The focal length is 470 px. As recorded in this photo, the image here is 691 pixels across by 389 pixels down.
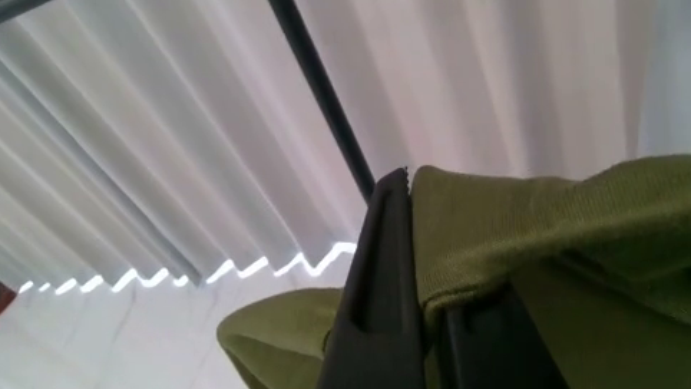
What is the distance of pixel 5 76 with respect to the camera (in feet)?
4.572

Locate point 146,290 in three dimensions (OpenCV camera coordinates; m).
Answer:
(-0.813, 0.398, 1.942)

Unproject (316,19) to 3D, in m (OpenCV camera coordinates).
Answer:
(-0.065, -0.398, 1.063)

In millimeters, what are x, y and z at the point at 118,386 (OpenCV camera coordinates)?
(-775, 660, 1611)

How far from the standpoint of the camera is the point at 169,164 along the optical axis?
1491 millimetres

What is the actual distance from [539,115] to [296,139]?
653 millimetres

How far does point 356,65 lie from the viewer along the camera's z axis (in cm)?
112.3

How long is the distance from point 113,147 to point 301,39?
4.163ft

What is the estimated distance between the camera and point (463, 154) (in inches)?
48.29

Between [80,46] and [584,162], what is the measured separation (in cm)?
135.1

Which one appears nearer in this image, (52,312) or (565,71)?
(565,71)

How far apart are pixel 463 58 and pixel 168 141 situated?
899 mm

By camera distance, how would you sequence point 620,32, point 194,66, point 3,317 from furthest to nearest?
point 3,317, point 194,66, point 620,32

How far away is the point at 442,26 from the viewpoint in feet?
3.311

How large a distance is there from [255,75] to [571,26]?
2.466 ft

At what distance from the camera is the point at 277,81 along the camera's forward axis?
120.5 centimetres

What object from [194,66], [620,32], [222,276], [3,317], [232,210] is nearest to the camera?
[620,32]

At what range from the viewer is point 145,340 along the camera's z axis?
1724mm

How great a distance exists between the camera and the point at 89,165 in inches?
61.81

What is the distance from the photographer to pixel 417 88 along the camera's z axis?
1127 mm

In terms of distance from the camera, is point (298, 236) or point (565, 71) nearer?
point (565, 71)

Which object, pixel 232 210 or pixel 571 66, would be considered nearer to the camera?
pixel 571 66

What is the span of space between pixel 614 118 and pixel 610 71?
127mm
